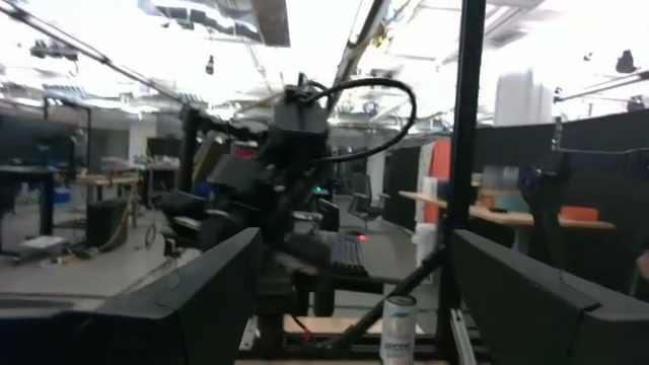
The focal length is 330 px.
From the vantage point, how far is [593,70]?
384.3cm

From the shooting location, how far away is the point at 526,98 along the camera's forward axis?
12.205 ft

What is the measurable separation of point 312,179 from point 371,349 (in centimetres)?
46.2

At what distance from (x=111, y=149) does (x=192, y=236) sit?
16.516ft

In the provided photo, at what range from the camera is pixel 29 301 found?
248.7 cm

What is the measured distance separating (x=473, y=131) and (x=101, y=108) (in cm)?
514.6

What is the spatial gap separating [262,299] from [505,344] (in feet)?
1.89

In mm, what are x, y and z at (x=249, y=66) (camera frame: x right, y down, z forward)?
(-1125, -1730, 4753)

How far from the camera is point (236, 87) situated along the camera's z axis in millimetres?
4799

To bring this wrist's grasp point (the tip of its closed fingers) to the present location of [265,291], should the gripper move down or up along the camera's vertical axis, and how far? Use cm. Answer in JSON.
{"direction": "down", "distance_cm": 17.6}

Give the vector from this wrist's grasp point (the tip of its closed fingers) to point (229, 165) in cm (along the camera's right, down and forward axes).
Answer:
(-10.3, -3.8, 20.3)

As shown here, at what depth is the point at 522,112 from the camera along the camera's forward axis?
3.73m

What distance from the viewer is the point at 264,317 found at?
2.067 feet

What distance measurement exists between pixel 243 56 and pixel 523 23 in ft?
11.64

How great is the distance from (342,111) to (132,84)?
3.06 meters

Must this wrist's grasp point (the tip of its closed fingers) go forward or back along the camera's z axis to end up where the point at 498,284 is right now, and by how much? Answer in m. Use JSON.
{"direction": "back", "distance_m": 0.029}

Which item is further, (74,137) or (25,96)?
(25,96)

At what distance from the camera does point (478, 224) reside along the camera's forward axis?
283.8 cm

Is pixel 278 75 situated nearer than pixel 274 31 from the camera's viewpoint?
No

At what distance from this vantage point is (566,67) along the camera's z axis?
383.1 cm

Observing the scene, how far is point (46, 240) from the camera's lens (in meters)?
3.54

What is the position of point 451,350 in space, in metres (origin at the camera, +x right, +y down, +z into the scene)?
(0.251, 0.332, 0.657)

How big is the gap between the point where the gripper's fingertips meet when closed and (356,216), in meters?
5.12

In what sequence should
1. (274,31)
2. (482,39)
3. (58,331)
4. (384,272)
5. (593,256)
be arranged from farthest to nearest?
1. (274,31)
2. (593,256)
3. (384,272)
4. (482,39)
5. (58,331)

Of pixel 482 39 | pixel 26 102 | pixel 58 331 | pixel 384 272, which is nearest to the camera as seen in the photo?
pixel 58 331

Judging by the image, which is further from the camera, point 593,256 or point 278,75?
point 278,75

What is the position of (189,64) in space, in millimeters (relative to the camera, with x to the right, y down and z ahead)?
(-2087, -1829, 4925)
